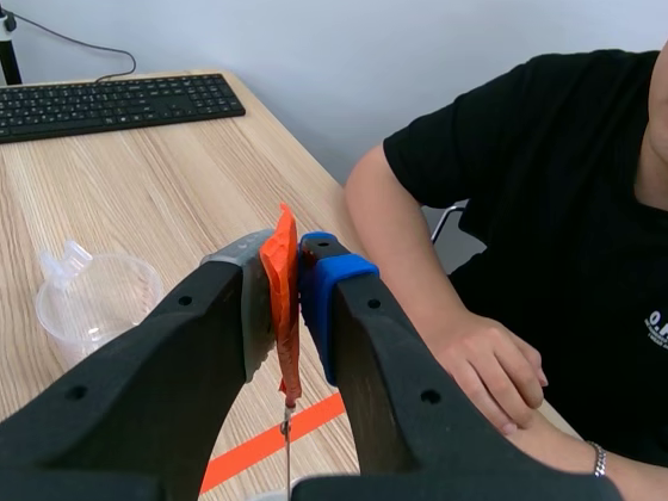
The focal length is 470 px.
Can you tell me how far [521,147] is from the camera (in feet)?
1.78

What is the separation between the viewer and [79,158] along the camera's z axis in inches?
24.29

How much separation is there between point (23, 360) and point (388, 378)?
457mm

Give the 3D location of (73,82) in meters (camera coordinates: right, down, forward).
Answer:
(-0.398, -0.256, 0.702)

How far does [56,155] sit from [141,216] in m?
0.16

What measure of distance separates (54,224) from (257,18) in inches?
19.59

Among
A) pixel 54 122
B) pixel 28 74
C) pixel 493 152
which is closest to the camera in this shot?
pixel 493 152

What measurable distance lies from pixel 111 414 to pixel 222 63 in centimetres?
90.4

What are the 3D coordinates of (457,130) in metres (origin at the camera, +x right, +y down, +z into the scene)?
(0.150, -0.146, 0.561)

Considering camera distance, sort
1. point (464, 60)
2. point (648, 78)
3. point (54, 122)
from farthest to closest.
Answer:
point (464, 60) > point (54, 122) > point (648, 78)

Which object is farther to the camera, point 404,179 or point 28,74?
point 28,74

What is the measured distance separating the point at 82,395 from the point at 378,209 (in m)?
0.53

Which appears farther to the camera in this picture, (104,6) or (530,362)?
(104,6)

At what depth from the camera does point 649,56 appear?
0.47 meters

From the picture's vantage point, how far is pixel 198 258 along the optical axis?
21.36 inches

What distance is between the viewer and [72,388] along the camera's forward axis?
0.210 feet

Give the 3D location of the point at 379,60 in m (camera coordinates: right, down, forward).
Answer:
(0.082, -0.340, 0.824)

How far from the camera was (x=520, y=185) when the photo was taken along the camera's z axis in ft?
1.80

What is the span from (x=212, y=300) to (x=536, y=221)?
1.757ft

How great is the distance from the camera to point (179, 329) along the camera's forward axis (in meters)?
0.08

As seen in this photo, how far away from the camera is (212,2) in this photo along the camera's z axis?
0.79m

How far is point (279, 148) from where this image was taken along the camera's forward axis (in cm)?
72.9

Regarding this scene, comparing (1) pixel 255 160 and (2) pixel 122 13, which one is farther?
(2) pixel 122 13
